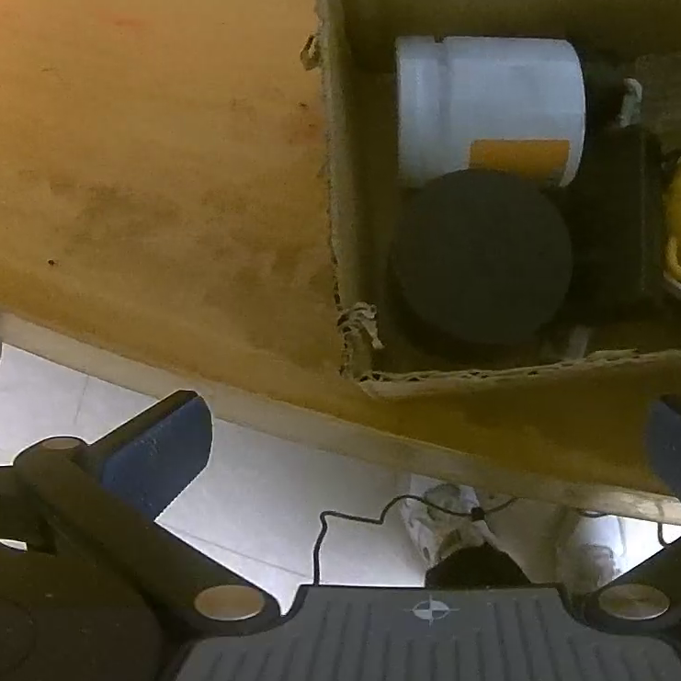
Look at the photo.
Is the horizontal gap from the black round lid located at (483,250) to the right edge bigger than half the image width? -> no
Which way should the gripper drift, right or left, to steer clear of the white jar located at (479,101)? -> left
